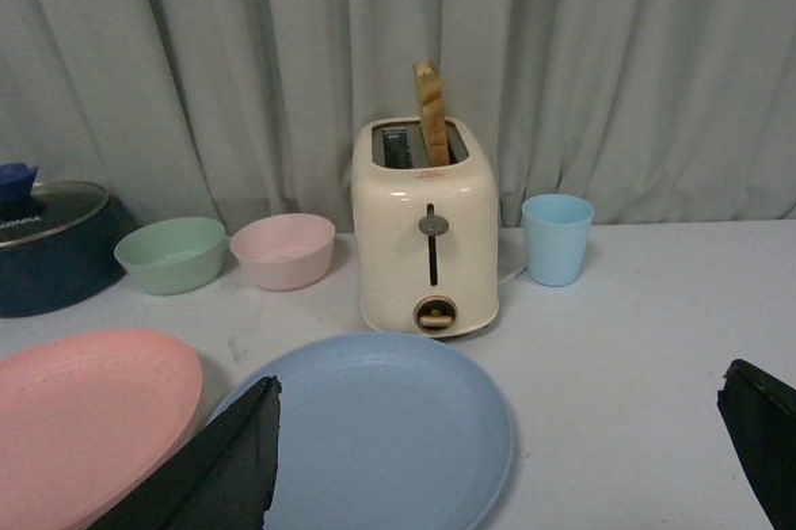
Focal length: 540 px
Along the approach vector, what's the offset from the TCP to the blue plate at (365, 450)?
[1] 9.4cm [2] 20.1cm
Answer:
2
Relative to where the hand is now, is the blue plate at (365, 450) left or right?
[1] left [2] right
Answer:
1
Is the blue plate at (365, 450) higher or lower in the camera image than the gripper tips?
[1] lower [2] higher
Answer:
1
